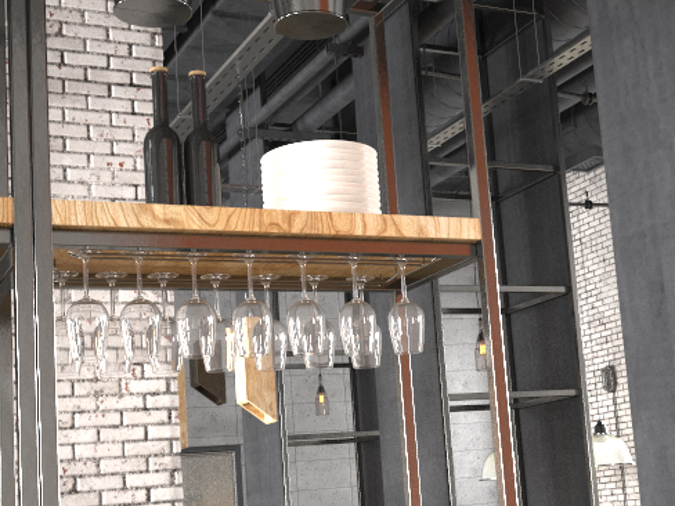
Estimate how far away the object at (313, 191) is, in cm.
354.1
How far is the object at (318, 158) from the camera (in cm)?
355.4
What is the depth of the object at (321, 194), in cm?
353.8
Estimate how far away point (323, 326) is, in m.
3.52
